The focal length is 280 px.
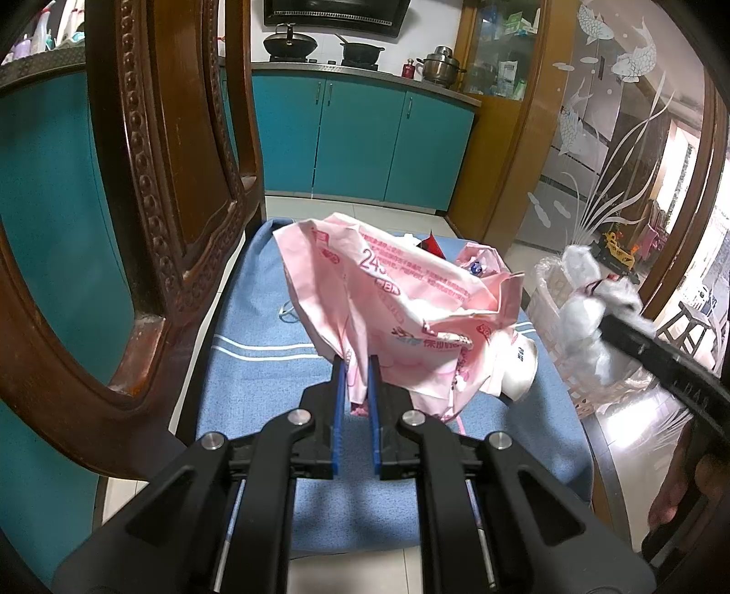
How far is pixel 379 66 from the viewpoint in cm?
136.8

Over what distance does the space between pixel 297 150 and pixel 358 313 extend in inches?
58.42

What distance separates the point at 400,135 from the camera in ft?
4.311

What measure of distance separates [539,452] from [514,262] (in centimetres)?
101.4

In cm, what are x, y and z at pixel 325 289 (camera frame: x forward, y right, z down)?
(11.1, -1.1, -0.2)

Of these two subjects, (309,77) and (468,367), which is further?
(309,77)

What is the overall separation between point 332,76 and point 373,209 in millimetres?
790

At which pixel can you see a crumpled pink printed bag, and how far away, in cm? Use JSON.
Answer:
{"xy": [402, 306], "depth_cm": 10.5}

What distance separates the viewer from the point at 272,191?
1480 mm

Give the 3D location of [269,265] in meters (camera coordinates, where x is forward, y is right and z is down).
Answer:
(0.359, -0.112, -0.040)

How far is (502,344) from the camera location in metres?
0.144

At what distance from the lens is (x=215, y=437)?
0.062 m

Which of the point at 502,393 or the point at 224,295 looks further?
the point at 224,295

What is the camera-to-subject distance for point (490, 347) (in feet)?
0.461

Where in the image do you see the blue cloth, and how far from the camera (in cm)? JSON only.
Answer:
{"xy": [256, 379], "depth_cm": 23.2}

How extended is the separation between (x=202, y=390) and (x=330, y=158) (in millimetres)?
1432

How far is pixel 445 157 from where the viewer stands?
140.2 cm

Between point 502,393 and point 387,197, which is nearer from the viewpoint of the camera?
point 502,393

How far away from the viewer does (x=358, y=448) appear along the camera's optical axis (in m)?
0.200
